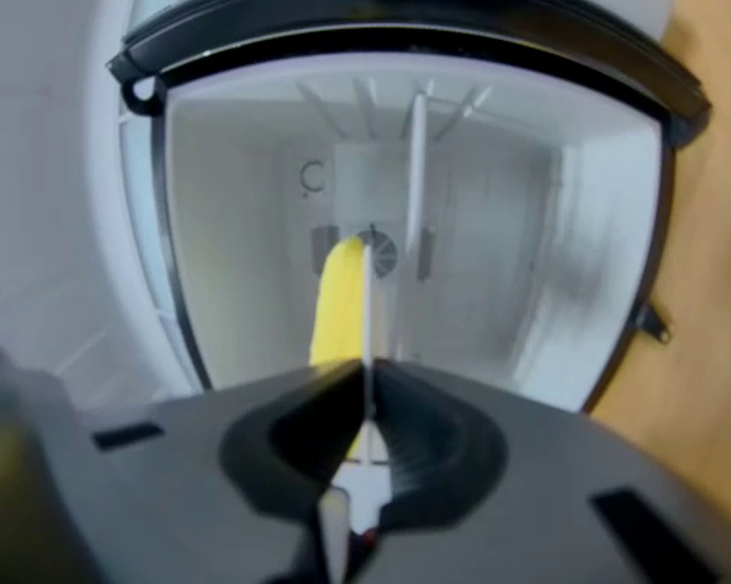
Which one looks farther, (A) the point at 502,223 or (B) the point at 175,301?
(A) the point at 502,223

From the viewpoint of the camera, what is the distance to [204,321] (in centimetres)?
19.3

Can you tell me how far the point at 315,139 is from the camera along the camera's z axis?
0.27 m

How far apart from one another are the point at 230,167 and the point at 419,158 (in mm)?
181

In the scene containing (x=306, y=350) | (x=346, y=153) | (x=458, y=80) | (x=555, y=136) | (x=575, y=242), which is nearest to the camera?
(x=458, y=80)

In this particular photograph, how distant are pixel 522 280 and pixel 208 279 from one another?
0.42 metres

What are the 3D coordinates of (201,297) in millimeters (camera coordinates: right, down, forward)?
(-149, 10, 186)

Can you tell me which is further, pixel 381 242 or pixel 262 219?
pixel 381 242

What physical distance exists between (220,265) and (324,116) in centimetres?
17.6

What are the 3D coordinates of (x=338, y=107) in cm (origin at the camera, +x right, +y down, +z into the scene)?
(-2.3, -15.0, 15.2)

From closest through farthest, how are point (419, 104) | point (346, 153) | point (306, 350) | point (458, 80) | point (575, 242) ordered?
point (458, 80) < point (419, 104) < point (575, 242) < point (346, 153) < point (306, 350)

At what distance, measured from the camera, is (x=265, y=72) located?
9.9 cm

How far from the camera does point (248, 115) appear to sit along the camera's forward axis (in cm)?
15.1

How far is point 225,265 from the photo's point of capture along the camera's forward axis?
0.21m

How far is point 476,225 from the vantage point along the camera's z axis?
31.5 centimetres

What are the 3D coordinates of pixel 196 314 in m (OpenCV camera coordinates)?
(-0.152, 0.025, 0.184)

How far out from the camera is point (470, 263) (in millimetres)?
342

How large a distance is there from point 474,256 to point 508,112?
0.753 feet

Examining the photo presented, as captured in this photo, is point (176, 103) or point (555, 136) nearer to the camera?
point (176, 103)

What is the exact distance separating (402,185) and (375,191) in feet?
0.13

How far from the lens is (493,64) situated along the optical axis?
8.4 cm

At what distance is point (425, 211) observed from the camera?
0.32m

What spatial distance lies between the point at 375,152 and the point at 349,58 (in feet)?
0.67
